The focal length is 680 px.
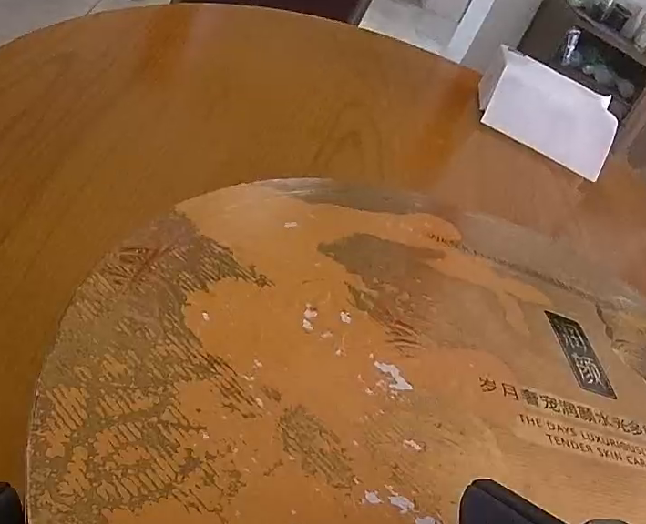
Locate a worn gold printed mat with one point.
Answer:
(335, 379)

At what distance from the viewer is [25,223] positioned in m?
0.296

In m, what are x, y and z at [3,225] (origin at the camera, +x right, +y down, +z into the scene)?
(-0.147, -0.019, 0.289)

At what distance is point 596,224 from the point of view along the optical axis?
2.092ft

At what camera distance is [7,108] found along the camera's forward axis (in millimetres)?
375

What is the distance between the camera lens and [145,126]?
0.414 metres

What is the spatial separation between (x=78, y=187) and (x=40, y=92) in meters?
0.114

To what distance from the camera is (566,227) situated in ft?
1.958

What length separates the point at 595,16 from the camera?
2.780 meters

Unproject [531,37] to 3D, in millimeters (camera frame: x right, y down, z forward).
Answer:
(990, -1064, 2974)

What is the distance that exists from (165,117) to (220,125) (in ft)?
0.130

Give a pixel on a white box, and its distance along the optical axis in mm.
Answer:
(545, 107), 697 mm

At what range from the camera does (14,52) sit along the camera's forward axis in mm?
440

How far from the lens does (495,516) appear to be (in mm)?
118
